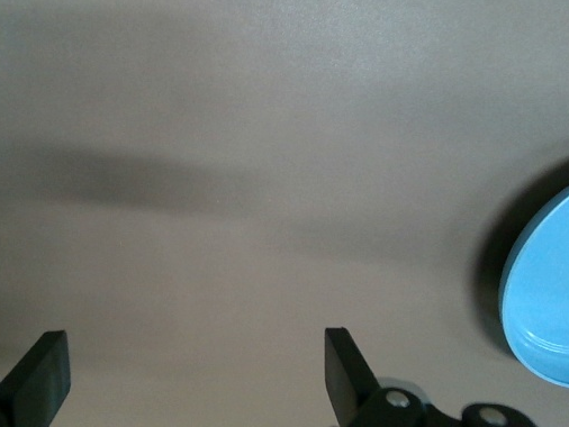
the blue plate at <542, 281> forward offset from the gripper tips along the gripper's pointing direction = 16.2 centimeters
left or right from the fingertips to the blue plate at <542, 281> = right
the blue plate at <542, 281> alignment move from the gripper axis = right 25.6 centimeters, down 4.0 centimeters
